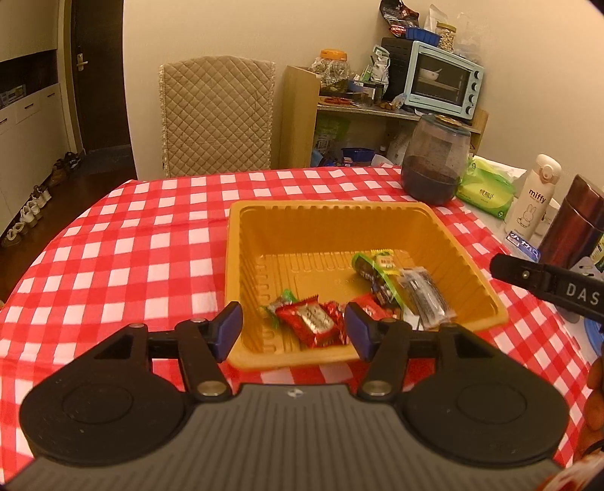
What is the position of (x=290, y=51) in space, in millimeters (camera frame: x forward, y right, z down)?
(1040, -17, -819)

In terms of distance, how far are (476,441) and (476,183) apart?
62.8 cm

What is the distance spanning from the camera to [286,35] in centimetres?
99.3

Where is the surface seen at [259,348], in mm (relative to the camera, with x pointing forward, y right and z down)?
(240, -31, 99)

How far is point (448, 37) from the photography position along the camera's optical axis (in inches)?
33.77

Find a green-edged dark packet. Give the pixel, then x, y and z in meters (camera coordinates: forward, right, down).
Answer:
(374, 272), at (0.302, 0.088, 0.037)

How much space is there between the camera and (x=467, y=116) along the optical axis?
3.595ft

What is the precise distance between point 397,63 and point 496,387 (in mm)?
1286

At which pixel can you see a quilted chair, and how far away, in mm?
(217,117), 951 mm

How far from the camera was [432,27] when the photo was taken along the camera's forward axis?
0.91 meters

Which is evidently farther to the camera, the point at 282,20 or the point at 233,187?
the point at 282,20

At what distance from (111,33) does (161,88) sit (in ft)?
6.88

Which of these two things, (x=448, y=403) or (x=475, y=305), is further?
(x=475, y=305)

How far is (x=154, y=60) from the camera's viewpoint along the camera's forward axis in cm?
91.3

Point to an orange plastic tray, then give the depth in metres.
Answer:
(264, 227), 0.343 metres

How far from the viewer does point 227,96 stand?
36.29 inches

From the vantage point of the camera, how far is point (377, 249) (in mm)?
383

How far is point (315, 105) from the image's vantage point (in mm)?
866

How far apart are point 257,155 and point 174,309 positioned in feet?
2.95

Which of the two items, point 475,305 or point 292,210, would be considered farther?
point 292,210

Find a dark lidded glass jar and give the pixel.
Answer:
[434, 162]
